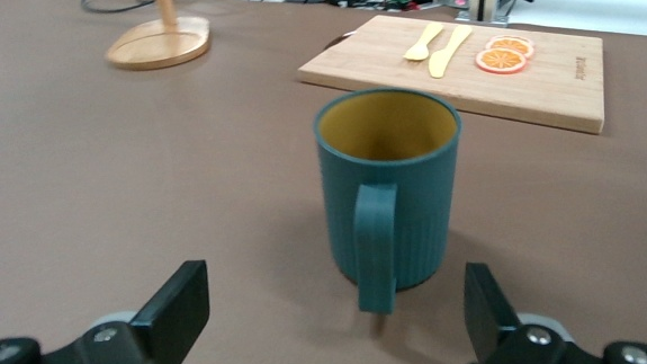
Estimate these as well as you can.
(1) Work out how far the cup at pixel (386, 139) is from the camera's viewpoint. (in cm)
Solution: 28.9 cm
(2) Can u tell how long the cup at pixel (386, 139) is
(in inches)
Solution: 5.1 in
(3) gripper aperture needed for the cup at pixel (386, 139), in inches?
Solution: 2.8 in
